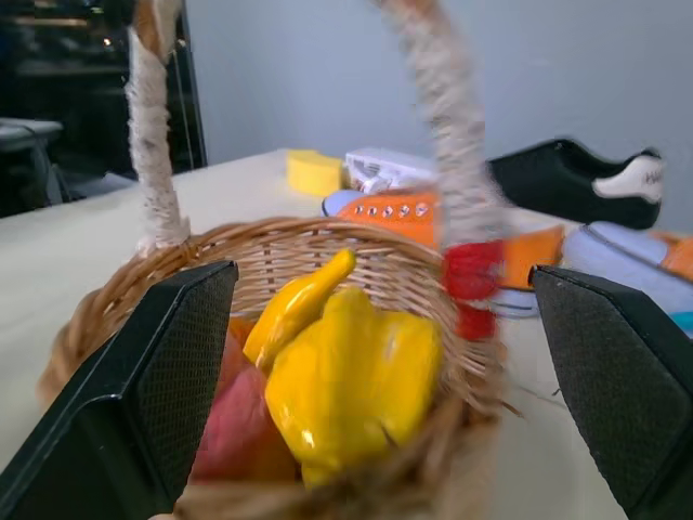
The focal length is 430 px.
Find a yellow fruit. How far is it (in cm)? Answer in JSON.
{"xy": [353, 385], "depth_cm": 15.5}
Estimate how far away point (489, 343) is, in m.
0.156
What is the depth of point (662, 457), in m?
0.060
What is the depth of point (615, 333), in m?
0.071
